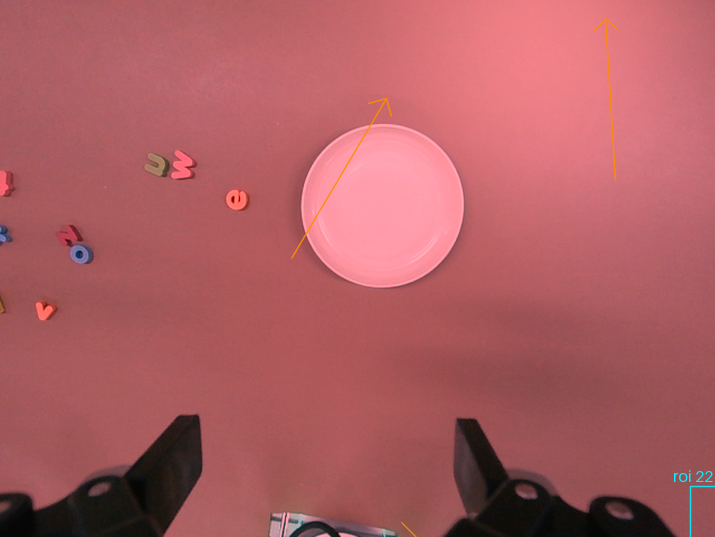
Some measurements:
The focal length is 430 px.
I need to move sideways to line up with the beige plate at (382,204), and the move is 4 cm right.
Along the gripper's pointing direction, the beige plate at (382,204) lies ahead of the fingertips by 40 cm.
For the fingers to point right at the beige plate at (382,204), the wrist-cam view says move up.
